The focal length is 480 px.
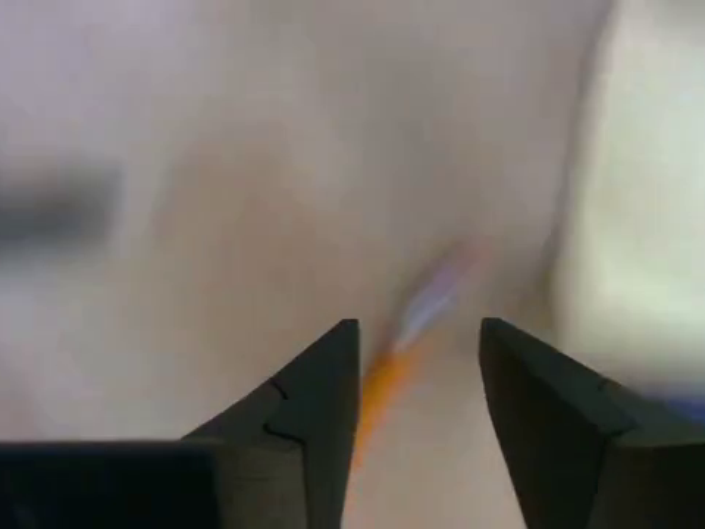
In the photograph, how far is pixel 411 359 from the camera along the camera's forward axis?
4.51 inches

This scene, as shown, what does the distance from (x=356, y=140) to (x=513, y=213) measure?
40 mm

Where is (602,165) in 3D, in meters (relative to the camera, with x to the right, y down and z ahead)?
(0.055, -0.022, 0.102)

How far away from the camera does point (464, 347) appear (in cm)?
11.3

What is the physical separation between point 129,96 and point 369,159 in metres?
0.058

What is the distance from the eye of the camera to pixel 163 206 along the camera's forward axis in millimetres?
117

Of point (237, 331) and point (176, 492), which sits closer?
point (176, 492)

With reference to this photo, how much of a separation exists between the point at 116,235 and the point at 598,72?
11.8cm

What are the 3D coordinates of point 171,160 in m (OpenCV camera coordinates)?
(-0.043, -0.024, 0.116)

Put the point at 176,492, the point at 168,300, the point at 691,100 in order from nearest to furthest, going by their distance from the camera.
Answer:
the point at 176,492, the point at 691,100, the point at 168,300

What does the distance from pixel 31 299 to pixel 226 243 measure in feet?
0.174

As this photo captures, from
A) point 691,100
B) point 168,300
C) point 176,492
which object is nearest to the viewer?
point 176,492

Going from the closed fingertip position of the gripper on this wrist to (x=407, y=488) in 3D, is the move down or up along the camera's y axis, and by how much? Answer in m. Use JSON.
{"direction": "down", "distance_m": 0.038}

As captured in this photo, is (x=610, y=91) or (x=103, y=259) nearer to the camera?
(x=610, y=91)

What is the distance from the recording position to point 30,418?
129 millimetres

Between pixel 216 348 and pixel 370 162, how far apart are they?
0.193 ft

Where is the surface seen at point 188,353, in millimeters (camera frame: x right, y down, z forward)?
(-40, 22, 121)

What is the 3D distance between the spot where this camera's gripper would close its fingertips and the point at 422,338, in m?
0.005

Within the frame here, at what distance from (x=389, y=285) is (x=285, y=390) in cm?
4.7

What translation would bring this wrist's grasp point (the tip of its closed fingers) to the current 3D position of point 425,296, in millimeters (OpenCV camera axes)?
(0, -10, 4)

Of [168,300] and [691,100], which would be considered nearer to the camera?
[691,100]

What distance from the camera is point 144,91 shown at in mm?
114

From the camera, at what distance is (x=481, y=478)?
0.116 m

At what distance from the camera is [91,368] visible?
12.5 cm

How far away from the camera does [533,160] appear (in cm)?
10.5

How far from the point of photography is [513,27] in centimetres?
10.2

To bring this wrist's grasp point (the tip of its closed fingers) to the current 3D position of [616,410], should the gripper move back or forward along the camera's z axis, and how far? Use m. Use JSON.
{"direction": "back", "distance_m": 0.046}
